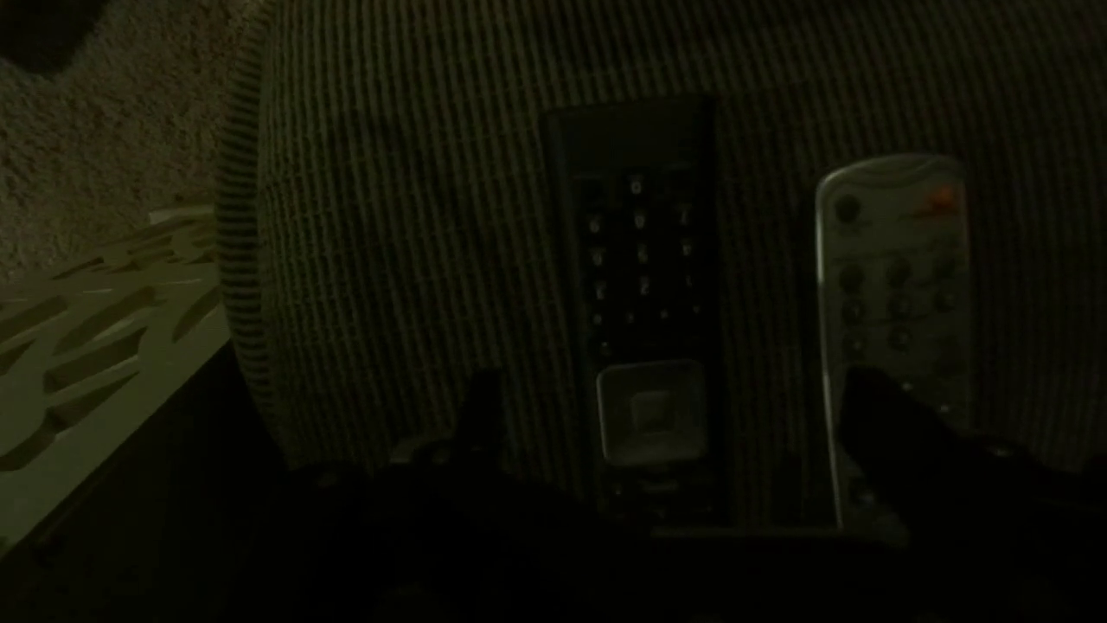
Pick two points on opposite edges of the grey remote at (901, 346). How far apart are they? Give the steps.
Actual span ≈ 4.5 cm
Opposite edges: (821, 351), (971, 343)
Apparent span = √((971 - 821)² + (351 - 343)²) = 150 px
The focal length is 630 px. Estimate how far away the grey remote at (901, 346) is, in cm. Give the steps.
Distance from the camera = focal length · actual span / apparent span = 630 · 4.5 / 150 = 18.9 cm
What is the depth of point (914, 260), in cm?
19.3
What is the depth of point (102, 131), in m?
0.80
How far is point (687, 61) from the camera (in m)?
0.21
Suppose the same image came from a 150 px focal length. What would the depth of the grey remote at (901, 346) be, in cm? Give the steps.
Distance from the camera = focal length · actual span / apparent span = 150 · 4.5 / 150 = 4.5 cm
